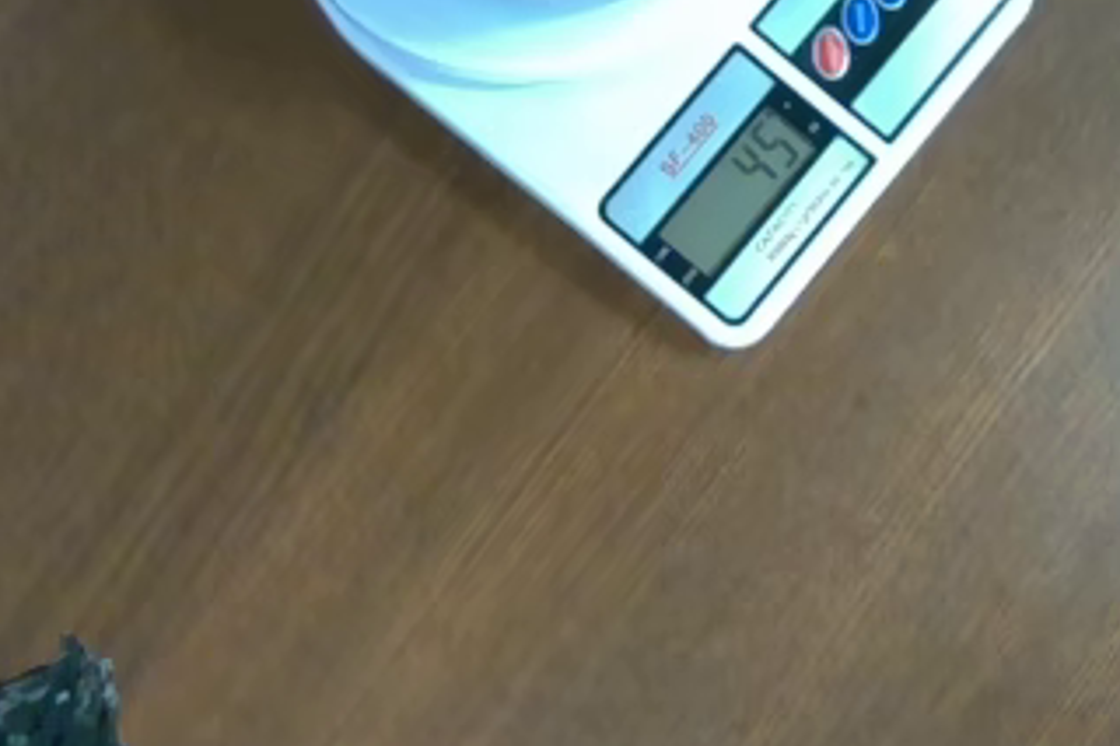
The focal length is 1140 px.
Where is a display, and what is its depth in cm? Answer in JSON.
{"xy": [757, 166], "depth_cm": 34.2}
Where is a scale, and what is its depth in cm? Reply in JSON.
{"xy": [705, 110], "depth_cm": 34.2}
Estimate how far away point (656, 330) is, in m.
0.354
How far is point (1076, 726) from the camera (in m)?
0.333
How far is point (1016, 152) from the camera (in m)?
0.359
